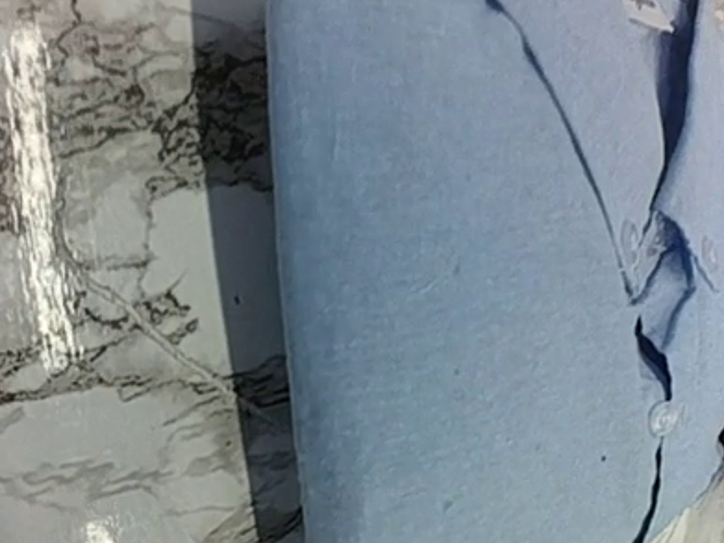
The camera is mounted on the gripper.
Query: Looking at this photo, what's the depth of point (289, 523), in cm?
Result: 14.7cm.
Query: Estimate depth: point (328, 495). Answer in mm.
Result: 123mm.
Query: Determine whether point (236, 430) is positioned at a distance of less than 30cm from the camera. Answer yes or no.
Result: Yes.
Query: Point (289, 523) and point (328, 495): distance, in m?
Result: 0.031m.
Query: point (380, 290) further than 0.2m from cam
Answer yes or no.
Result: No.
